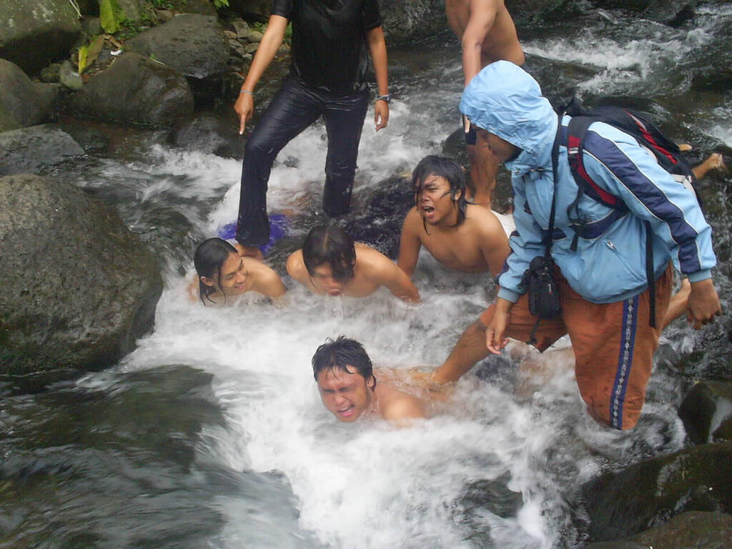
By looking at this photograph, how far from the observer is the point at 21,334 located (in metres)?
4.04

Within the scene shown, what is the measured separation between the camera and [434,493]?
3498 mm

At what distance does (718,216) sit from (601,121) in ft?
9.93

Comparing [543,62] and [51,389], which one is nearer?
[51,389]

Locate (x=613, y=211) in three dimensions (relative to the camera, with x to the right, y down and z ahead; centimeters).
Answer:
(97, -25, 255)

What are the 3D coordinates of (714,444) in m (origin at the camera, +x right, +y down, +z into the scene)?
(1.62, 0.79, 3.03)

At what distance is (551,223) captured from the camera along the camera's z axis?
2.72m

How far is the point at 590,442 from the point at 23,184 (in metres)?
3.91

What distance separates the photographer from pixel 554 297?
2.92 metres

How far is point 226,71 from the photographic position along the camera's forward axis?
7.95 m

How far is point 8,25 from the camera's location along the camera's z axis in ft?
23.2

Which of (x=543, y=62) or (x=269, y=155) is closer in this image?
(x=269, y=155)

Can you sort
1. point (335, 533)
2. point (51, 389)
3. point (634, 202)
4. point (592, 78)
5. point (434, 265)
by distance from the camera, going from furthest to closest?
point (592, 78)
point (434, 265)
point (51, 389)
point (335, 533)
point (634, 202)

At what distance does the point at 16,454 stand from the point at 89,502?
0.63 m

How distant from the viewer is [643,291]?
2.74m

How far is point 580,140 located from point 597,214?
0.31 metres

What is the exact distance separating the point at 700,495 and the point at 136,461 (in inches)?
105

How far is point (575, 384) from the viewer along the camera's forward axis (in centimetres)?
408

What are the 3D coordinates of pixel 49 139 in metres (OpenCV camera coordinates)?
(-3.05, -1.30, 6.27)

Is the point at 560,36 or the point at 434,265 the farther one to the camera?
the point at 560,36

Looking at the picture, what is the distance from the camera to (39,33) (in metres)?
7.34

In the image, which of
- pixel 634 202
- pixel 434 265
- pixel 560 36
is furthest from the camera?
pixel 560 36

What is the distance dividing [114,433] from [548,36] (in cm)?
792
